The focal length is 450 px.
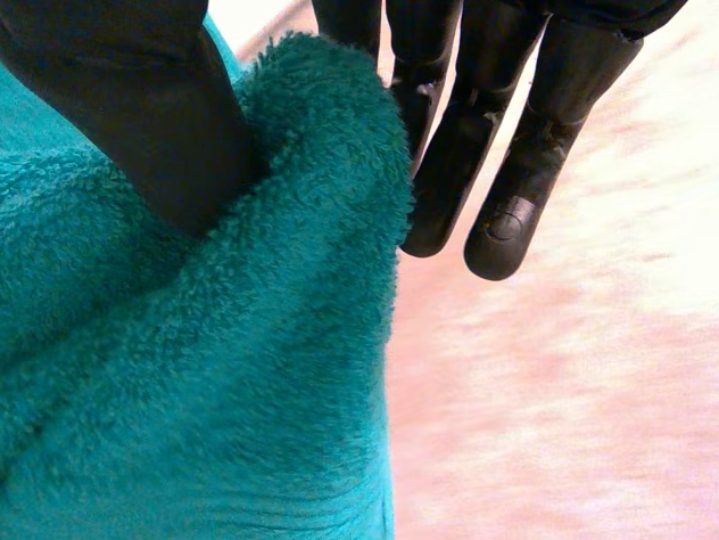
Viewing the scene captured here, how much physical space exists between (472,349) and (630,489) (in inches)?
8.69

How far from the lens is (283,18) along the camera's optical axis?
85.9 centimetres

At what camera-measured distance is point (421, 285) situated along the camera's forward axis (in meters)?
0.620

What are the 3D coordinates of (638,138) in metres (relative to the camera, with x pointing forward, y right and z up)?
(0.590, 0.370, 0.174)

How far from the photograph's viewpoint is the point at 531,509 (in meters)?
0.504

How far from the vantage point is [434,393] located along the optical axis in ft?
1.879

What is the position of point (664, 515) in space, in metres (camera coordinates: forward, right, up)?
(0.468, 0.319, -0.256)

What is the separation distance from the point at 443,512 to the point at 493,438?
0.344 ft

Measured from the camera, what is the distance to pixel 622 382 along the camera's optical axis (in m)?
0.514

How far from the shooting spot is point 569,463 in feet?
1.664

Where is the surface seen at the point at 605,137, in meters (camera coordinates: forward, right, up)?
(0.602, 0.333, 0.179)

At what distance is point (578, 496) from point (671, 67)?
1.844 feet

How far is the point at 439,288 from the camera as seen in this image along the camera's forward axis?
61.1cm

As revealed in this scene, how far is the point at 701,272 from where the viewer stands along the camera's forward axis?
522 millimetres

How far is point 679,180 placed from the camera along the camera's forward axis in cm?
55.8

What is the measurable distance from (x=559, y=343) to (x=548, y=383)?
5.0 centimetres

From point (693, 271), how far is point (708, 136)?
0.594 ft

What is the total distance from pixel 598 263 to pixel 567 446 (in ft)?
0.731
